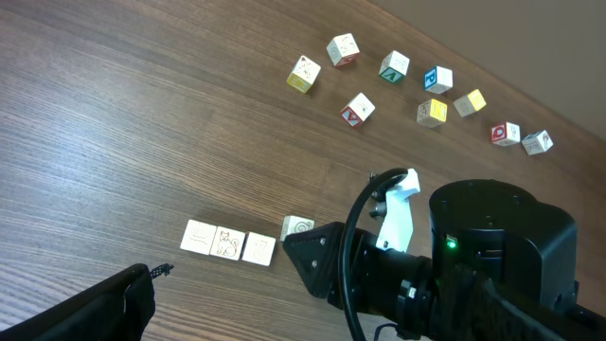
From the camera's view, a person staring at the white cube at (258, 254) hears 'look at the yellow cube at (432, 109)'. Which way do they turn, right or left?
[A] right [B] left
A
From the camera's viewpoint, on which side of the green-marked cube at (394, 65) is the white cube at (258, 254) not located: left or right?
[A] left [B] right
B
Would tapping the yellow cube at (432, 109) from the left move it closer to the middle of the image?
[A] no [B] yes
A
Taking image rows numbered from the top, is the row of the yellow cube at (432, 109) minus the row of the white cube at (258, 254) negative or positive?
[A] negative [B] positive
A
